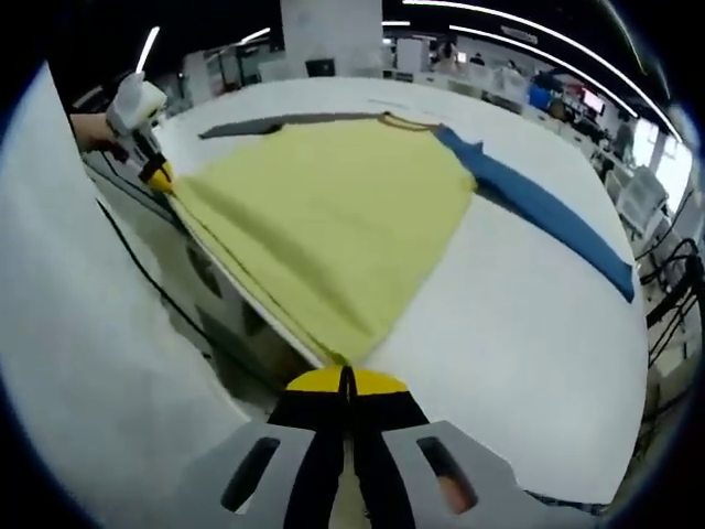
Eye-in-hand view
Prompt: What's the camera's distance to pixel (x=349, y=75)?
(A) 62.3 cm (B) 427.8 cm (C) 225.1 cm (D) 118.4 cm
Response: C

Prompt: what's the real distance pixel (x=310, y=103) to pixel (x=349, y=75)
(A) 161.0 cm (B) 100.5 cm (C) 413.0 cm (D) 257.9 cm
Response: D

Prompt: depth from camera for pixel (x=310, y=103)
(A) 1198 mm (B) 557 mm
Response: B

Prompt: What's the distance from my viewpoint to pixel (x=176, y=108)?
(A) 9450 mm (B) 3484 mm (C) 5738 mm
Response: B

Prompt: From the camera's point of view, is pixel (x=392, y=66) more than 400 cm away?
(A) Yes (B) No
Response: B

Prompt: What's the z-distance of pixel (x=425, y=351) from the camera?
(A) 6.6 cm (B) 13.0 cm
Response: B

